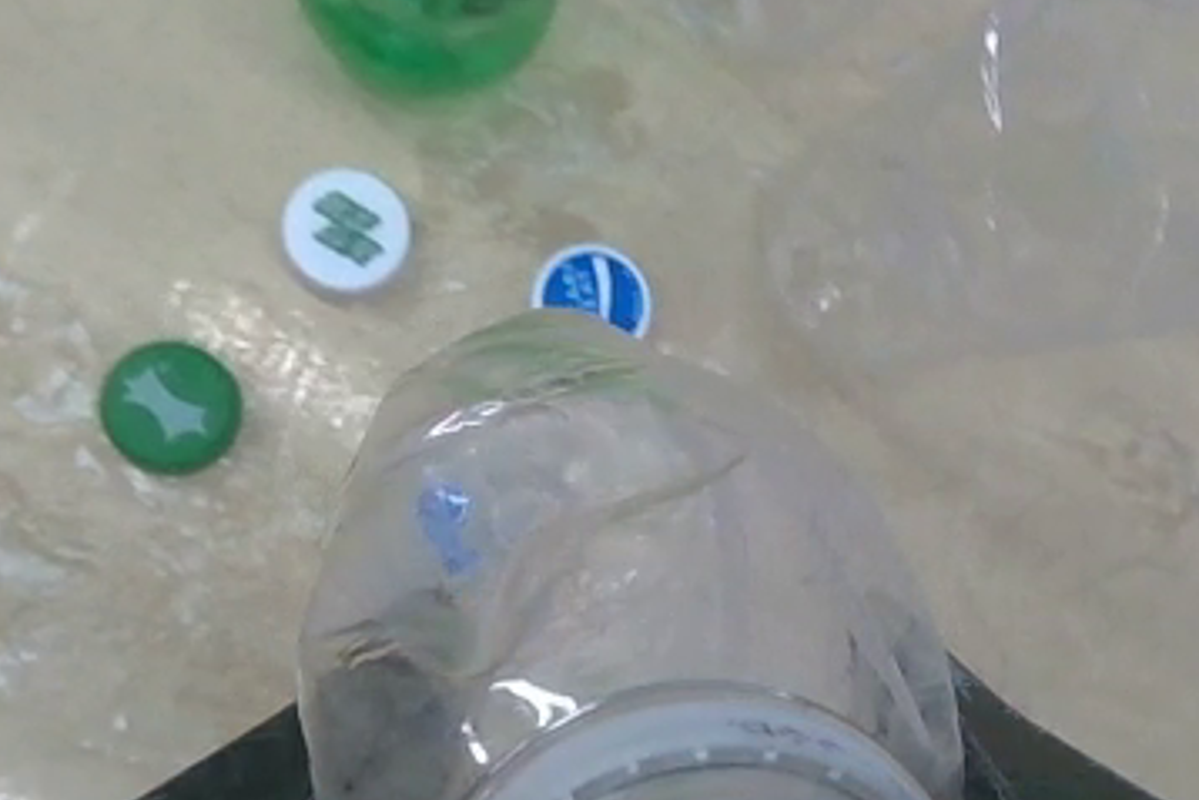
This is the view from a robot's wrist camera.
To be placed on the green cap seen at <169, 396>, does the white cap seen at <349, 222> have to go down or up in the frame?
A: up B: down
B: down
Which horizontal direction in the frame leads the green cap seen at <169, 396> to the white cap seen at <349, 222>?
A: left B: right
B: right
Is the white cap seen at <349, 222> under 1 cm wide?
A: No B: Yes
A: No
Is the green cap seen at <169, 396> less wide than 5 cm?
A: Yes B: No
A: Yes
